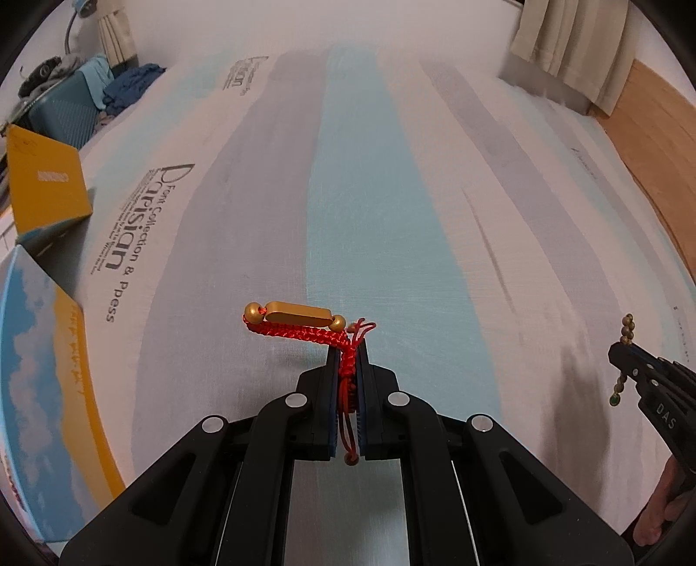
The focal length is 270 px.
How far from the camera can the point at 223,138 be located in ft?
1.196

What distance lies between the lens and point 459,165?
0.363 metres

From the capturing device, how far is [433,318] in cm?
21.7

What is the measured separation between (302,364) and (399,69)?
82.6cm

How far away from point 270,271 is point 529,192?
41.7 cm

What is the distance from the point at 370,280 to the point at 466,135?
1.353ft

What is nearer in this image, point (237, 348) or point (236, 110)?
point (237, 348)

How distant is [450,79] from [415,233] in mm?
715

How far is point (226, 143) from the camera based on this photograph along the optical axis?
35.4 centimetres

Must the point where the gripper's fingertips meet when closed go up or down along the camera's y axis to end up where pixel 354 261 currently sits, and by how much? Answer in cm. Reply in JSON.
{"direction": "up", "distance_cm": 5.6}

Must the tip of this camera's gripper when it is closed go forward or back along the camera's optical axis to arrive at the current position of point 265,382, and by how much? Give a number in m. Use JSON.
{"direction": "forward", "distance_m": 0.048}

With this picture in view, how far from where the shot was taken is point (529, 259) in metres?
0.266

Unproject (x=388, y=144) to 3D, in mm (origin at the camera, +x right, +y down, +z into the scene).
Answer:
(65, -220, 373)

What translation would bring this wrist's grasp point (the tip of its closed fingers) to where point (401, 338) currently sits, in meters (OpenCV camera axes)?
(0.043, 0.007, 0.075)

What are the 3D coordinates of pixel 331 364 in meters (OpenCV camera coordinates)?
(-0.006, 0.031, 0.101)

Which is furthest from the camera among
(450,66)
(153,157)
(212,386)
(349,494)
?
(450,66)

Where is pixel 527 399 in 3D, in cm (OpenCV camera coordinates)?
(15.8, 9.9, 17.8)

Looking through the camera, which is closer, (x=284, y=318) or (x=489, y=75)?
(x=284, y=318)

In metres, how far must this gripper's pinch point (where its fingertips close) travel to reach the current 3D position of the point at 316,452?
0.070

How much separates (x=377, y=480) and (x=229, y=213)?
0.286 meters

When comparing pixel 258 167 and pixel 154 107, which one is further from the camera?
pixel 154 107

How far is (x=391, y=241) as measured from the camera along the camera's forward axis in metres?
0.260

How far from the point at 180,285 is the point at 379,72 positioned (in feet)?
2.390

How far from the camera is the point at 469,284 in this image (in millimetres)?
238

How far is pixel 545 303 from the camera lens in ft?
0.762

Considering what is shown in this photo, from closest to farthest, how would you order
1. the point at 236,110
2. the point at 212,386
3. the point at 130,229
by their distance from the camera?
the point at 212,386 < the point at 130,229 < the point at 236,110

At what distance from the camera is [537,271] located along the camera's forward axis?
0.257 m
